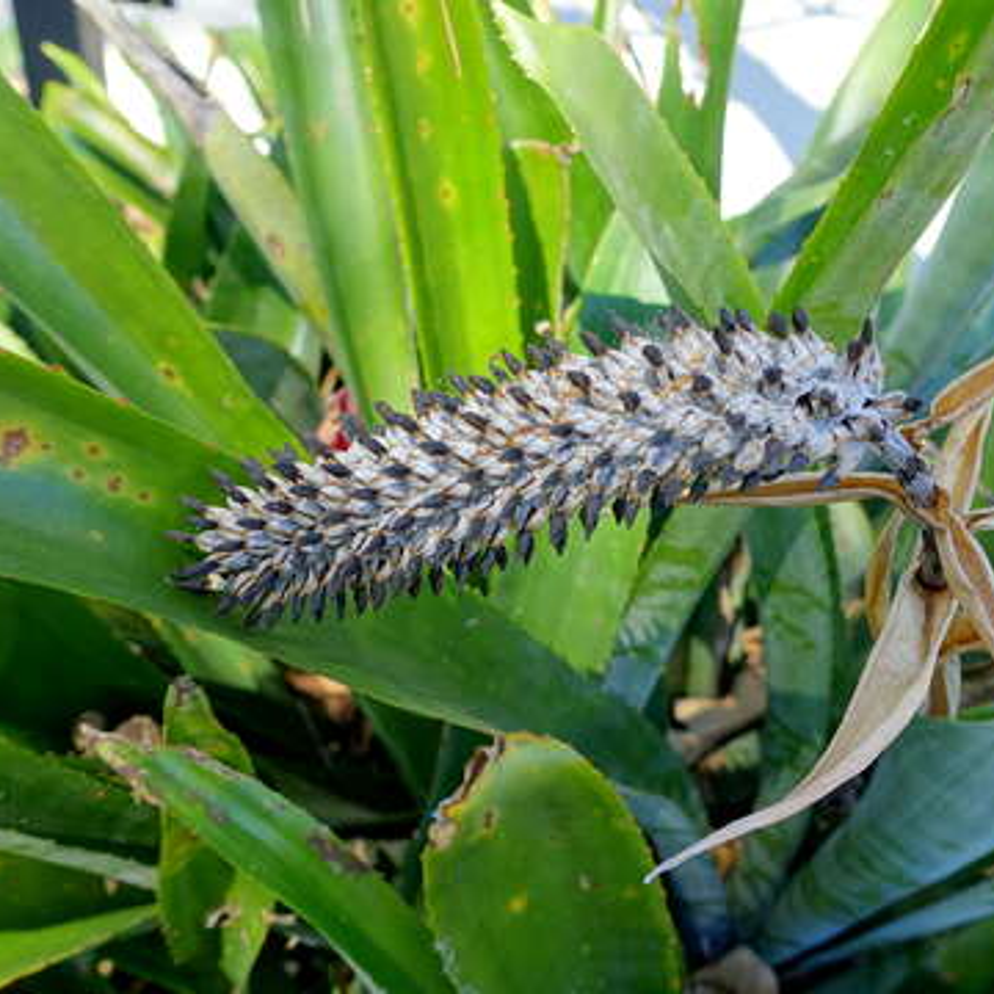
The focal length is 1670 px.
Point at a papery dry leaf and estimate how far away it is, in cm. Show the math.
Location: (865, 710)
Edge pixels: (650, 882), (953, 603)
Size in the image = √((953 - 650)² + (882 - 603)²) = 412 px
True size ≈ 8.5 cm
Distance = focal length × true size / size in the image = 1670 × 8.5 / 412 = 34.5 cm
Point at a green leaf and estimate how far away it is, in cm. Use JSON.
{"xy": [951, 807], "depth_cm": 40.8}
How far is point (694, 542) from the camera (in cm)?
44.7
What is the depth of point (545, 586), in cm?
46.0
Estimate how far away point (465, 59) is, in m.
0.455
